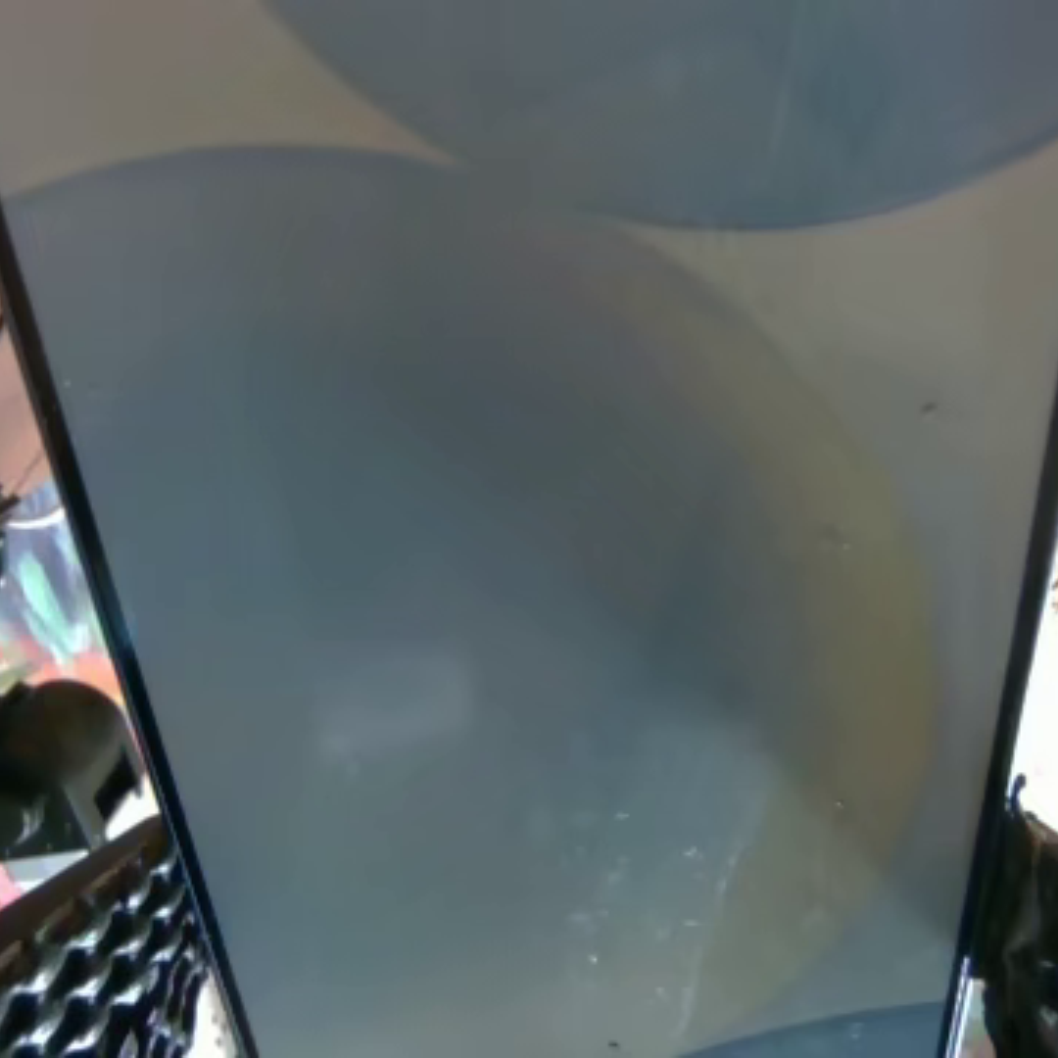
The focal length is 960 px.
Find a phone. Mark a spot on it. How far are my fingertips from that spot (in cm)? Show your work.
Where the fingertips would meet: pixel (554, 869), depth ~ 9.5 cm
Phone: pixel (551, 310), depth ~ 6.5 cm
Ahead = object depth - fingertip depth = 6.5 - 9.5 = -3.0 cm
Right of the fingertips ~ 0.0 cm
Down from the fingertips ~ -4.9 cm
Distance = sqrt(ahead**2 + right**2 + down**2) = sqrt((-3.0)**2 + 0.0**2 + (-4.9)**2) = 5.7 cm
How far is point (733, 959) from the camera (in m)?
0.091
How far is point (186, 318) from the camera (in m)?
0.065
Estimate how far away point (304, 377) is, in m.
0.067
